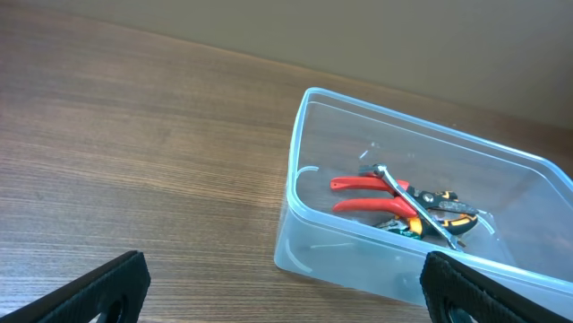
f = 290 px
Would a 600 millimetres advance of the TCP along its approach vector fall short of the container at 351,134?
No.

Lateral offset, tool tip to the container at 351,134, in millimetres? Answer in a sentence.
The lateral offset of the container at 351,134 from the gripper fingertips is 79 millimetres to the right.

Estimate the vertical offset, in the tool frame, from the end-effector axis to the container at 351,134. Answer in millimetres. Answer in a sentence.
For the arm to point straight at the container at 351,134, its up/down shift in the gripper's own frame is 54 millimetres down.

